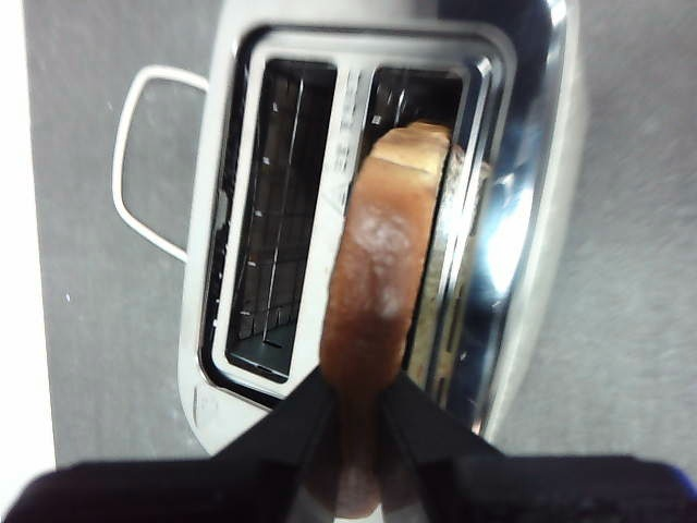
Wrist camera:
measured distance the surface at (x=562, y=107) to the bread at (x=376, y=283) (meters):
0.12
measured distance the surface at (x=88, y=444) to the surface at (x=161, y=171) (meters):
0.34
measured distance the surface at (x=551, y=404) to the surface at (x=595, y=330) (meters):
0.06
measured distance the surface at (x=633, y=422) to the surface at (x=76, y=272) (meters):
0.56
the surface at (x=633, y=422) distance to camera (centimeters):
32
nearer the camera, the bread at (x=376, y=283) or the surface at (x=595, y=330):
bread at (x=376, y=283)
